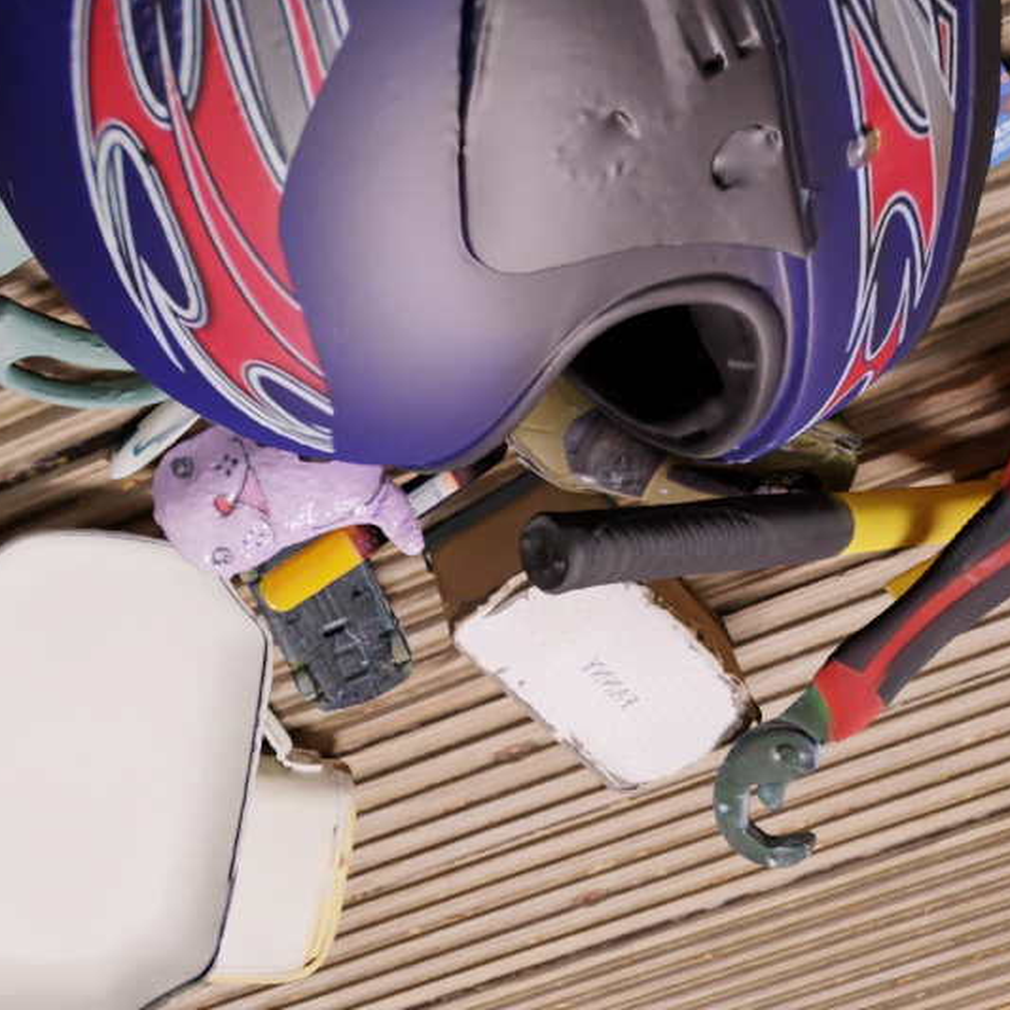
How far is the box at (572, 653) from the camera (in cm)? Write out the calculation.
Edges: (461, 506), (707, 757)
True size ~ 16.0 cm
Apparent size = sqrt((707 - 461)**2 + (757 - 506)**2) = 351 px
Focal length ~ 1740 px
Depth = focal length * true size / apparent size = 1740 * 16.0 / 351 = 79.3 cm
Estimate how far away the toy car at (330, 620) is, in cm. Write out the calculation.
Edges: (303, 543), (361, 705)
True size ~ 7.7 cm
Apparent size = sqrt((361 - 303)**2 + (705 - 543)**2) = 172 px
Depth = focal length * true size / apparent size = 1740 * 7.7 / 172 = 77.9 cm
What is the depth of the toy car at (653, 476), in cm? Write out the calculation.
Edges: (514, 429), (854, 478)
True size ~ 14.5 cm
Apparent size = sqrt((854 - 514)**2 + (478 - 429)**2) = 344 px
Depth = focal length * true size / apparent size = 1740 * 14.5 / 344 = 73.3 cm
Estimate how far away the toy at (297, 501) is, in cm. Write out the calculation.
Edges: (156, 521), (403, 490)
True size ~ 10.3 cm
Apparent size = sqrt((403 - 156)**2 + (521 - 490)**2) = 249 px
Depth = focal length * true size / apparent size = 1740 * 10.3 / 249 = 72.0 cm
